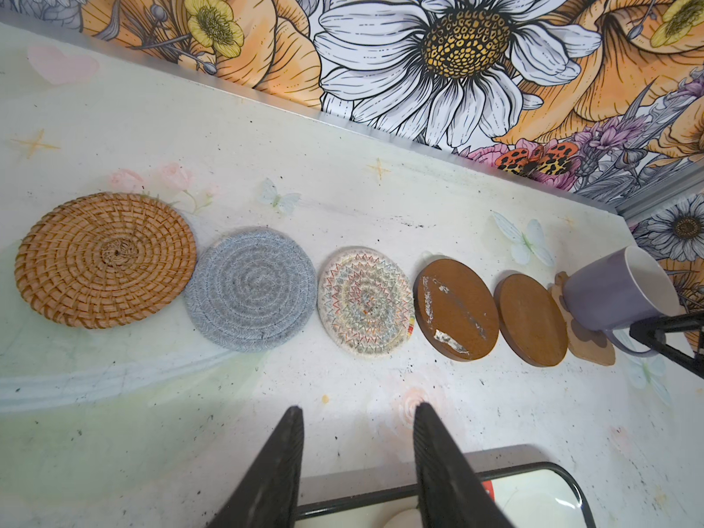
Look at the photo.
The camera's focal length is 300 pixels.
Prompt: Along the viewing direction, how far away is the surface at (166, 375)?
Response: Approximately 22.0 cm

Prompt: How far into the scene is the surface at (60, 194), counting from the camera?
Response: Approximately 24.2 cm

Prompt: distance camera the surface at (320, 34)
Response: Approximately 33.8 cm

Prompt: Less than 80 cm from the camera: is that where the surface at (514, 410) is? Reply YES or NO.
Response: YES

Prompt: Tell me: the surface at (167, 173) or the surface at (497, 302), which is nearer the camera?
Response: The surface at (167, 173)

